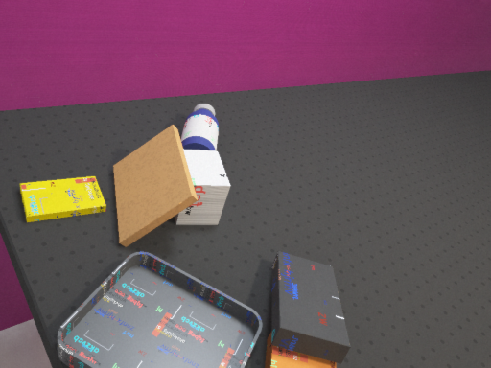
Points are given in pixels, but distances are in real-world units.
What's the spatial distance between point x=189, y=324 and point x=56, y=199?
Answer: About 176 millimetres.
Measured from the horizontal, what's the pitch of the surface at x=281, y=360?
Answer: About 0 degrees.
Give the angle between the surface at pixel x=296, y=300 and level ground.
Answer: About 13 degrees.
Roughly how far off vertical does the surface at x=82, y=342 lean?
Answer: About 90 degrees.
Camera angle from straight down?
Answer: About 53 degrees.
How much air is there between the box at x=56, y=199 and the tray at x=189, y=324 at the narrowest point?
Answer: About 72 millimetres.
